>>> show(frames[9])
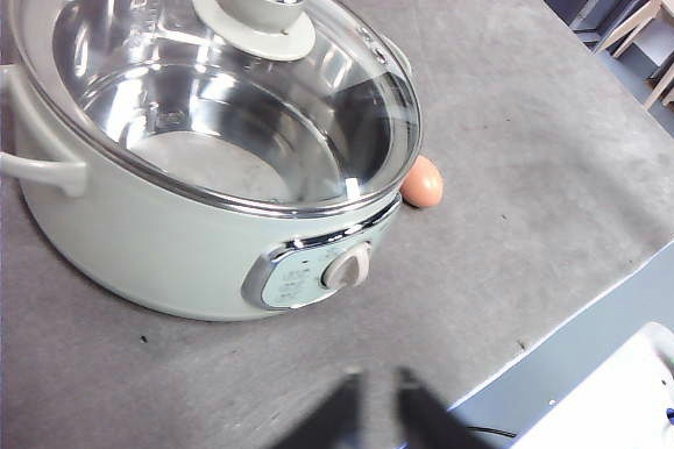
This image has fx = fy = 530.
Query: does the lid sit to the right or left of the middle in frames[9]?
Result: Left.
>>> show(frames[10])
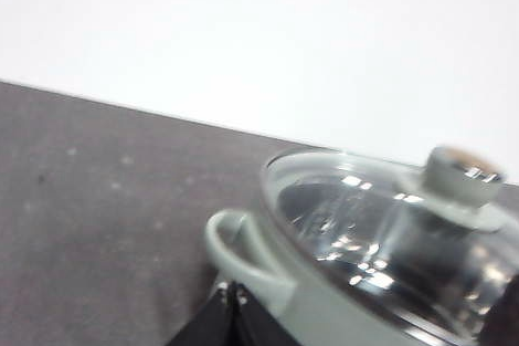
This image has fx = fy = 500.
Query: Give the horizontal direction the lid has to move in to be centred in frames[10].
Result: Left.
